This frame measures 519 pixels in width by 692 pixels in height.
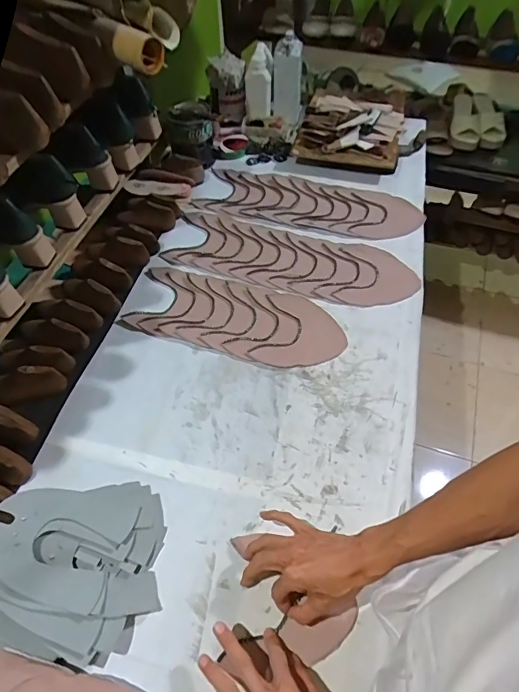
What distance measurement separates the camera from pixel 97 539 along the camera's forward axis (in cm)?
57.4

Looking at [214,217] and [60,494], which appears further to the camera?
[214,217]

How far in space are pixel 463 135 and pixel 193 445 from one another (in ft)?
4.215

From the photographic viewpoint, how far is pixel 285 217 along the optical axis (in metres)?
1.007

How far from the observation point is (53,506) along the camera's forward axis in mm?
569

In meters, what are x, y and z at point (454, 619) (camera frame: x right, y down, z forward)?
(0.150, 0.211, 0.337)

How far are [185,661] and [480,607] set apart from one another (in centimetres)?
39.6

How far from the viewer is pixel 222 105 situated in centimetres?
119.9

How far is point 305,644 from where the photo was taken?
1.789 feet

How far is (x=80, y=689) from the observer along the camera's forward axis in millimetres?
511

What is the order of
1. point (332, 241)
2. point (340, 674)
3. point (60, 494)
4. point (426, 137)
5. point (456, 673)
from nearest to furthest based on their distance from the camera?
point (456, 673) → point (340, 674) → point (60, 494) → point (332, 241) → point (426, 137)

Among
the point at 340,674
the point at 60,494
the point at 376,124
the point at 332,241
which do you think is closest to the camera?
the point at 340,674

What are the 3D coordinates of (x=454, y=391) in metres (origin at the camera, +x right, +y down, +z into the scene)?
(0.725, 0.171, 1.628)

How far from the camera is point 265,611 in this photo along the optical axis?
56.8 cm

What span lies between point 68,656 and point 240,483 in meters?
0.292

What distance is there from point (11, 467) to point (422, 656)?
1.888ft

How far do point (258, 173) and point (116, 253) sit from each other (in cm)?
43.7

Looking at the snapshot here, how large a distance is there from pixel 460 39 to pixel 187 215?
942 millimetres

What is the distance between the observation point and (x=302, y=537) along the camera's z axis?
0.542 metres

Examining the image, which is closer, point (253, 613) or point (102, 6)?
point (253, 613)

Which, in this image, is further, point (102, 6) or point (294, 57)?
point (294, 57)

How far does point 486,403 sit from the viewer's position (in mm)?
1613

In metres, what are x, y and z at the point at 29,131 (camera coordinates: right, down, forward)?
(-0.337, -0.315, 0.642)
